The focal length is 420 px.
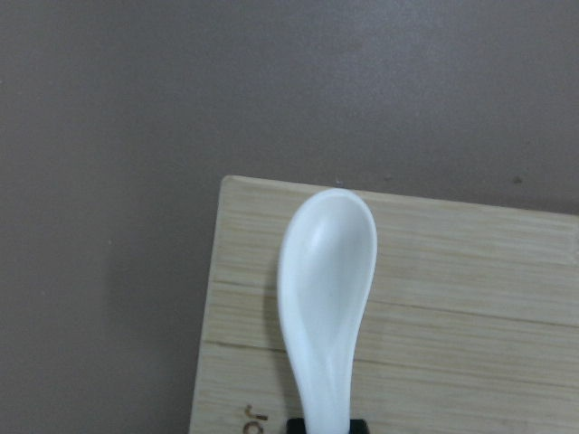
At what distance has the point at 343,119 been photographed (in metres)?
0.178

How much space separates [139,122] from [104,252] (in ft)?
0.188

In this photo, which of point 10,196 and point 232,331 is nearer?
point 232,331

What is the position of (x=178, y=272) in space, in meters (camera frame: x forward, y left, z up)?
(0.175, 0.047, -0.024)

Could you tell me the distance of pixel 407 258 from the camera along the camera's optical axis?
158mm

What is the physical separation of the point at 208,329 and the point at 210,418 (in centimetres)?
3.3

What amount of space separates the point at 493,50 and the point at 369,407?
155 millimetres

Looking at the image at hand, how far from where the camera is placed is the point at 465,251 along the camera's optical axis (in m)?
0.158

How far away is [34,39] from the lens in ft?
0.593

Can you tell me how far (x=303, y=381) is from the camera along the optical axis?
0.140m

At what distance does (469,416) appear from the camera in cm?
15.5

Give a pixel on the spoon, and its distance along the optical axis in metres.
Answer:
[326,289], 0.149 metres

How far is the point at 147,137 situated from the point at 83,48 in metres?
0.048

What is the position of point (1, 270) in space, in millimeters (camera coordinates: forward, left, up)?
(176, 122, -23)

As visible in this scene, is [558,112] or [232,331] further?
[558,112]

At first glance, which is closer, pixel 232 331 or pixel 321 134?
pixel 232 331

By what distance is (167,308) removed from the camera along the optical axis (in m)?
0.175

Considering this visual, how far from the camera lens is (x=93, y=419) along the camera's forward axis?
0.568 ft
